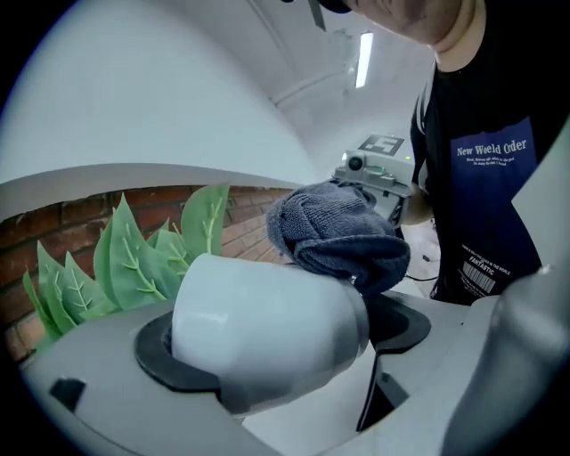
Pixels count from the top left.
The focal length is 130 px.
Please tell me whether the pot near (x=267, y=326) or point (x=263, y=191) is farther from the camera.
point (x=263, y=191)

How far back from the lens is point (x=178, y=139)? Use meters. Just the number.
0.238

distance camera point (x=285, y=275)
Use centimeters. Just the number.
6.8

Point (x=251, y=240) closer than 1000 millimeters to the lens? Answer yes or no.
yes

